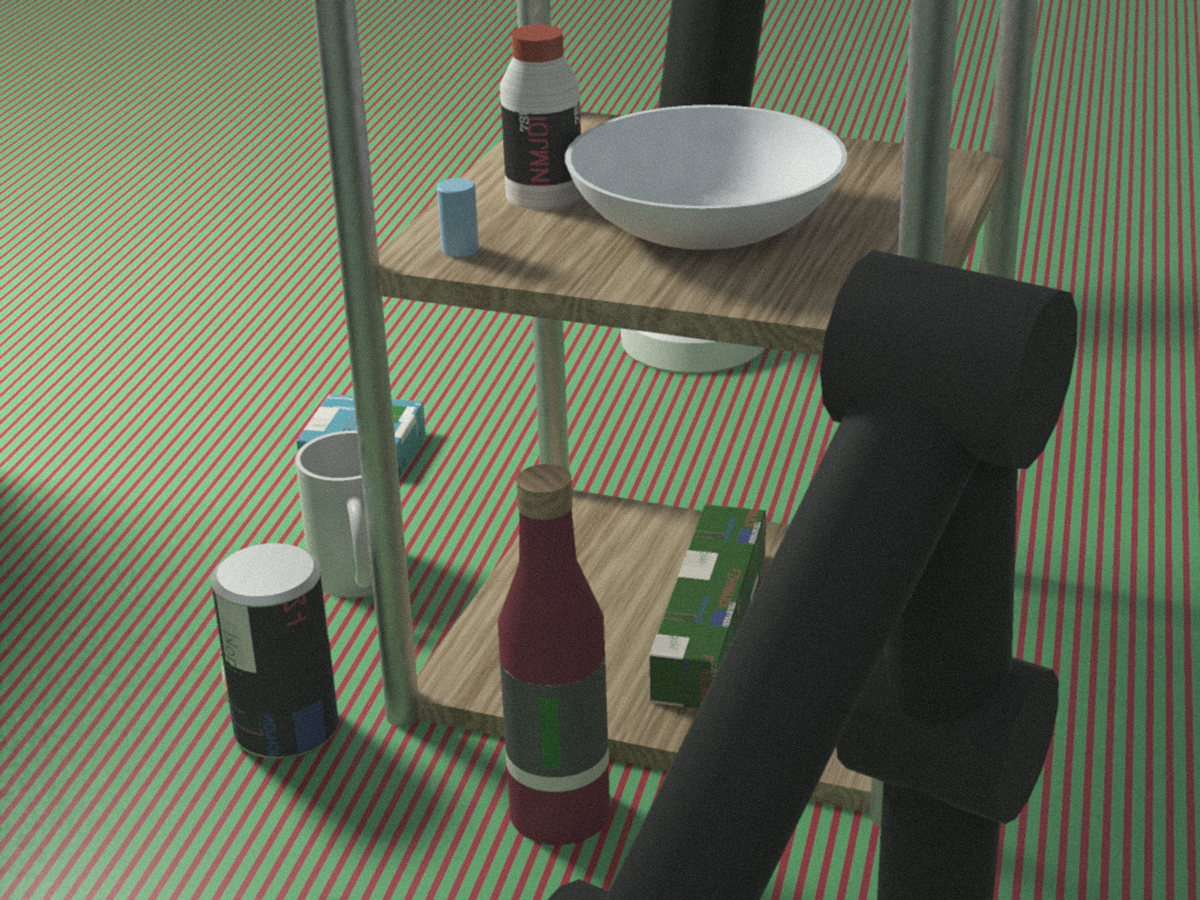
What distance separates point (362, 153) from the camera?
1064mm

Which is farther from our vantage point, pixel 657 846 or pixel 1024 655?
pixel 1024 655

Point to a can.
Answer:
[275,650]

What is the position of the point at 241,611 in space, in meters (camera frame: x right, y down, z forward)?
(-0.213, 0.096, 1.168)

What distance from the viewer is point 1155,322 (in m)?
1.72

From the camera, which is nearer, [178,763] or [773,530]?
[178,763]

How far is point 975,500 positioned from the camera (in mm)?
815

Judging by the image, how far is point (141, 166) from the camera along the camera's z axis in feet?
6.93

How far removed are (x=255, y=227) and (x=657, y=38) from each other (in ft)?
2.29

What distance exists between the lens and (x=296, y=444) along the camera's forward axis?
1.57 m

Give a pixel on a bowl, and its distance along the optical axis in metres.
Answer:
(706, 173), 1.187 metres

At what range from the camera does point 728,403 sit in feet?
5.29

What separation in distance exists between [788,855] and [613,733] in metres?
0.14

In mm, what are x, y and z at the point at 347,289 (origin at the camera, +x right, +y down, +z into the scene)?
(-141, -90, 1103)

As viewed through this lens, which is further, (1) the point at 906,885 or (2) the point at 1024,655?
(2) the point at 1024,655

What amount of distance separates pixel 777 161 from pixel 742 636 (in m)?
0.45

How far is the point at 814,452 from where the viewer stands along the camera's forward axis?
154.0cm

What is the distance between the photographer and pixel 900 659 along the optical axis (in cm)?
88.3

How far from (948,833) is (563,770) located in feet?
0.89
